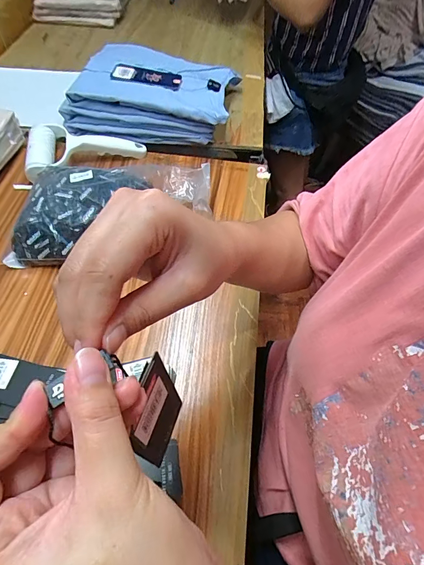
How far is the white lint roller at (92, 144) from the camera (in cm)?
58.3
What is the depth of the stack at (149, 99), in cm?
63.8
